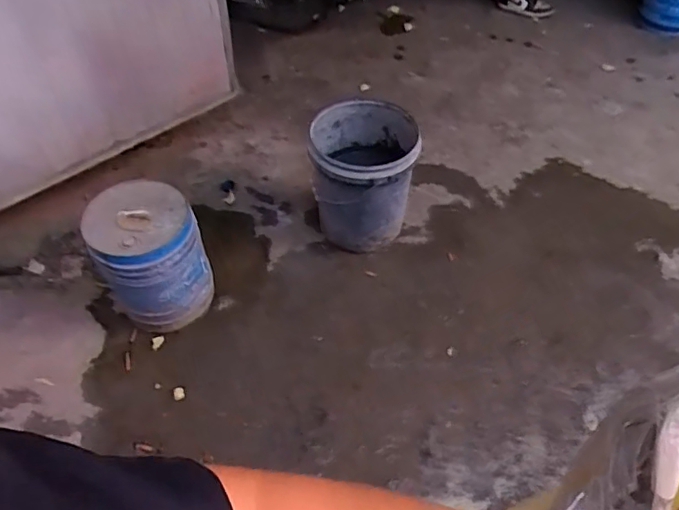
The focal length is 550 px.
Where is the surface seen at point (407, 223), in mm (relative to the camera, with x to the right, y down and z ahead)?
(233, -108, 1881)

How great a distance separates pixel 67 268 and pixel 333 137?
3.045 feet

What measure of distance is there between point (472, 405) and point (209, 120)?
141.5 centimetres

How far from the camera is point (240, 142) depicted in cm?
215.1

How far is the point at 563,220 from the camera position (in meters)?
1.894

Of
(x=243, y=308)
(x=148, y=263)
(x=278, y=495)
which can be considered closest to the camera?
(x=278, y=495)

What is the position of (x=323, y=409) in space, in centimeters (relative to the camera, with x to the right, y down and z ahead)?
(-4.1, 39.7, 140.7)

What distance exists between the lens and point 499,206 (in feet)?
6.532

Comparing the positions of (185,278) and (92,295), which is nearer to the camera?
(185,278)

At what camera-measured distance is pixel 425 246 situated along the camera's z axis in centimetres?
184.8

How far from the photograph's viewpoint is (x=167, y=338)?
5.273 feet

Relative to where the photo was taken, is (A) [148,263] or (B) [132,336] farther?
(B) [132,336]

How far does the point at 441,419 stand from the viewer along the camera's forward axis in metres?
1.382

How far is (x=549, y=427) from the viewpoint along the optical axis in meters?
1.402

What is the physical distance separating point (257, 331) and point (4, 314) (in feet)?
2.486

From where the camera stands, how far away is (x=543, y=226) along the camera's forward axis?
187.6cm

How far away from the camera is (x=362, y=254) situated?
5.947 ft

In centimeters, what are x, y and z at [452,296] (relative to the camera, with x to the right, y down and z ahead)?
(35.4, 12.8, 170.4)

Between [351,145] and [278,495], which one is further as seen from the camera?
[351,145]

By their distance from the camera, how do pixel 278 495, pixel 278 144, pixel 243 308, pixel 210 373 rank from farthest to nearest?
1. pixel 278 144
2. pixel 243 308
3. pixel 210 373
4. pixel 278 495

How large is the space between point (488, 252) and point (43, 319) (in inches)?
55.15

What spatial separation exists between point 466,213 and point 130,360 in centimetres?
121.6

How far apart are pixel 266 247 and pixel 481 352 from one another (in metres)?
0.751
